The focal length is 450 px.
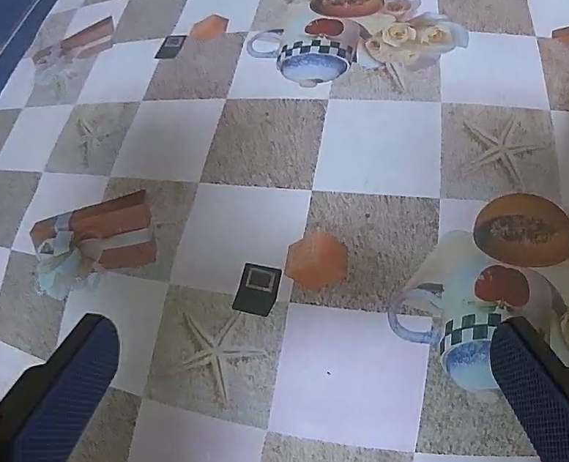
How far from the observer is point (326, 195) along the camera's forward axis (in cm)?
22.9

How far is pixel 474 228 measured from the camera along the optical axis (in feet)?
0.667

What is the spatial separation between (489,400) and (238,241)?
144 millimetres

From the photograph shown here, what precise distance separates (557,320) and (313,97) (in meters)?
0.181

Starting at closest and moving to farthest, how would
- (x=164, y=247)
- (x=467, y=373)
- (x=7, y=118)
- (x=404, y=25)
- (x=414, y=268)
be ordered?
(x=467, y=373) → (x=414, y=268) → (x=164, y=247) → (x=404, y=25) → (x=7, y=118)

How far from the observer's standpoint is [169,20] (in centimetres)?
32.1

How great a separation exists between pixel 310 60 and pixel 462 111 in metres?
0.102

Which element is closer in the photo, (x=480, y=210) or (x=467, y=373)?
(x=467, y=373)

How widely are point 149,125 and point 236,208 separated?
3.69 inches

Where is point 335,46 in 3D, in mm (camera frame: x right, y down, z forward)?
(33, -117, 269)

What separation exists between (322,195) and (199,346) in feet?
0.321

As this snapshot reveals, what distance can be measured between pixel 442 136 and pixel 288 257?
10.4 centimetres

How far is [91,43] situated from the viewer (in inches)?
13.26

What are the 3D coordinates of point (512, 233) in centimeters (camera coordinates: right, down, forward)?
(10.9, 0.3, 19.7)

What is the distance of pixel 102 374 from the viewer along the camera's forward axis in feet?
0.326

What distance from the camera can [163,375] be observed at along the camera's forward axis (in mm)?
210

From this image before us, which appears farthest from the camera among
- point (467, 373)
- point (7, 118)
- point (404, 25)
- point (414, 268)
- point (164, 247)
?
point (7, 118)

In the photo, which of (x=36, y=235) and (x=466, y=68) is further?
(x=36, y=235)

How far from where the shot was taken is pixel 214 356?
208 mm

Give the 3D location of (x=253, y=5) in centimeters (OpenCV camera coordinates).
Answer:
(-2.5, -16.7, 30.5)

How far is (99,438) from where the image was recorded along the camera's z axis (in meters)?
0.203

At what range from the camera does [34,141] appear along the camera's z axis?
305 mm

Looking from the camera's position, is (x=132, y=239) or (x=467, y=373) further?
(x=132, y=239)
